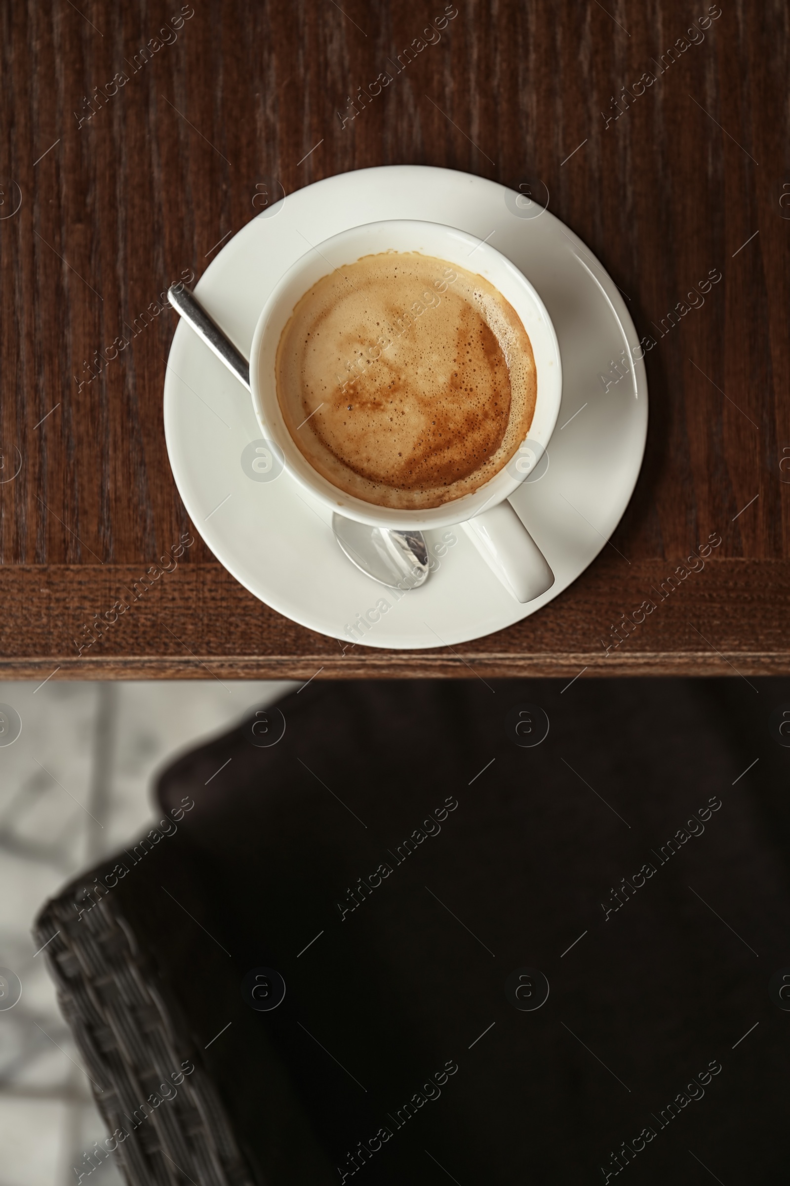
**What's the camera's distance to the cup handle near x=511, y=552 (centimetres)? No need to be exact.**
Roughly 29 centimetres.

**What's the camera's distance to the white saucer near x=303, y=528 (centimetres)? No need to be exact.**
Roughly 32 centimetres.

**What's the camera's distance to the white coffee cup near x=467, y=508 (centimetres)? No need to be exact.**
Roughly 29 centimetres.

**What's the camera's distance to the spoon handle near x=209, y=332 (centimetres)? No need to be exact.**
Roughly 31 centimetres.

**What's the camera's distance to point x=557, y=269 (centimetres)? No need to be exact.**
Roughly 32 centimetres.

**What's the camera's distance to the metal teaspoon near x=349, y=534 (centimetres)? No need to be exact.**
Roughly 32 centimetres.

